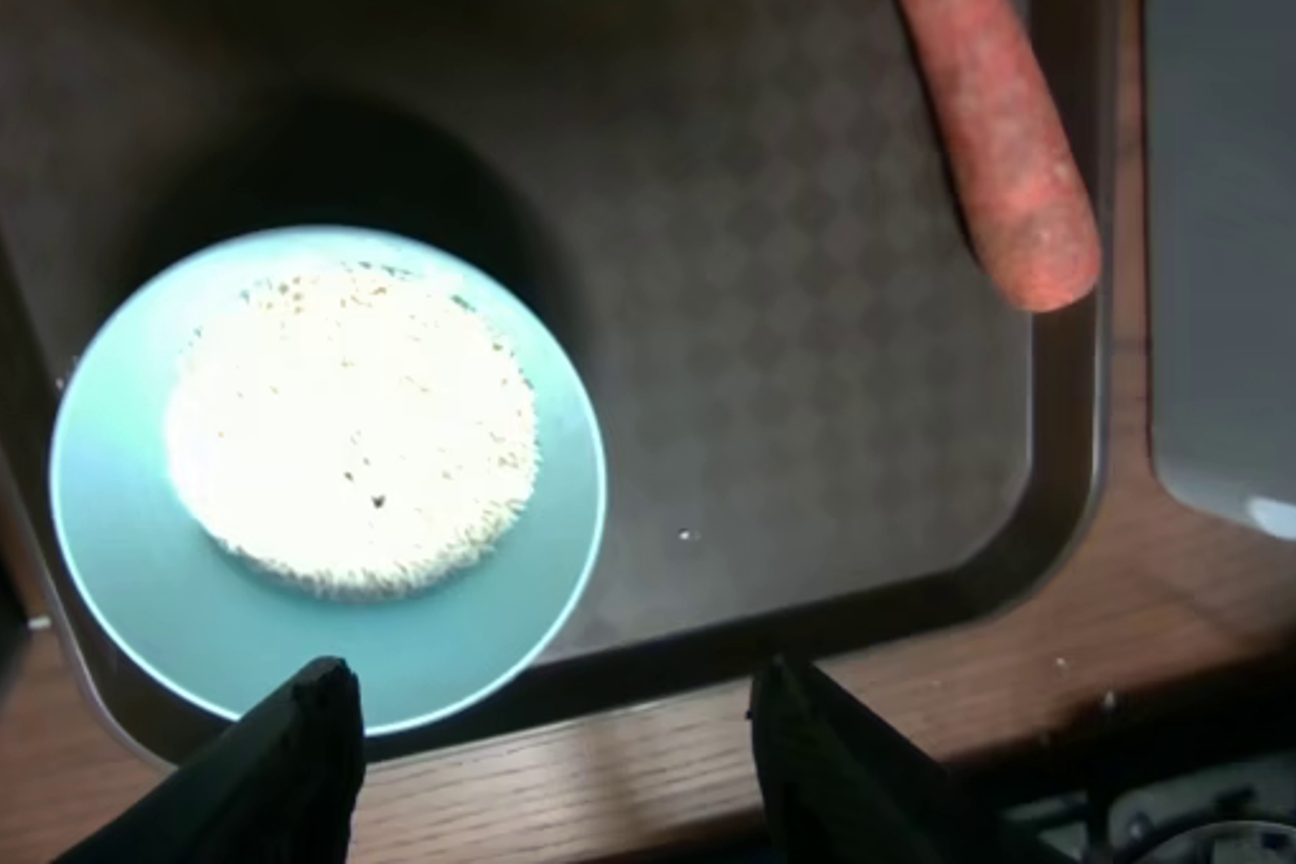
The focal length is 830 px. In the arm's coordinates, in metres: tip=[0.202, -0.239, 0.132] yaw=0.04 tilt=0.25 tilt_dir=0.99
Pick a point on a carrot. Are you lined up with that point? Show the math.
Carrot: at (1020, 189)
Where the gripper would land: (474, 414)
Gap right in the picture: about 0.137 m
Gap up in the picture: about 0.060 m
Picture right, in the arm's axes = (cos(yaw), sin(yaw)) = (cos(0.04), sin(0.04)) = (0.999, 0.040)
Picture up, in the arm's axes = (-sin(yaw), cos(yaw)) = (-0.040, 0.999)
Move = gap right * picture right + gap up * picture up = 0.137 * (0.999, 0.040) + 0.060 * (-0.040, 0.999) = (0.134, 0.065) m
Target = tip + move = (0.202, -0.239) + (0.134, 0.065) = (0.336, -0.174) m
Distance to move = sqrt(0.134^2 + 0.065^2) = 0.149 m
Lined up (within 0.02 m)? 0.149 >= 0.02, so no
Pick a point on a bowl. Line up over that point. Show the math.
Bowl: at (207, 623)
Where the gripper would land: (474, 414)
Gap right in the picture: about -0.069 m
Gap up in the picture: about -0.049 m
Picture right, in the arm's axes = (cos(yaw), sin(yaw)) = (cos(0.04), sin(0.04)) = (0.999, 0.040)
Picture up, in the arm's axes = (-sin(yaw), cos(yaw)) = (-0.040, 0.999)
Move = gap right * picture right + gap up * picture up = -0.069 * (0.999, 0.040) + (-0.049) * (-0.040, 0.999) = (-0.067, -0.052) m
Target = tip + move = (0.202, -0.239) + (-0.067, -0.052) = (0.135, -0.291) m
Distance to move = sqrt((-0.067)^2 + (-0.052)^2) = 0.085 m
Lined up before the move (within 0.02 m)? 0.085 >= 0.02, so no
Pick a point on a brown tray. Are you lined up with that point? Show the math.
Brown tray: at (631, 123)
Where the gripper would land: (474, 414)
Gap right in the picture: about 0.042 m
Gap up in the picture: about 0.074 m
Picture right, in the arm's axes = (cos(yaw), sin(yaw)) = (cos(0.04), sin(0.04)) = (0.999, 0.040)
Picture up, in the arm's axes = (-sin(yaw), cos(yaw)) = (-0.040, 0.999)
Move = gap right * picture right + gap up * picture up = 0.042 * (0.999, 0.040) + 0.074 * (-0.040, 0.999) = (0.039, 0.076) m
Target = tip + move = (0.202, -0.239) + (0.039, 0.076) = (0.241, -0.163) m
Distance to move = sqrt(0.039^2 + 0.076^2) = 0.085 m
Lined up (within 0.02 m)? 0.085 >= 0.02, so no
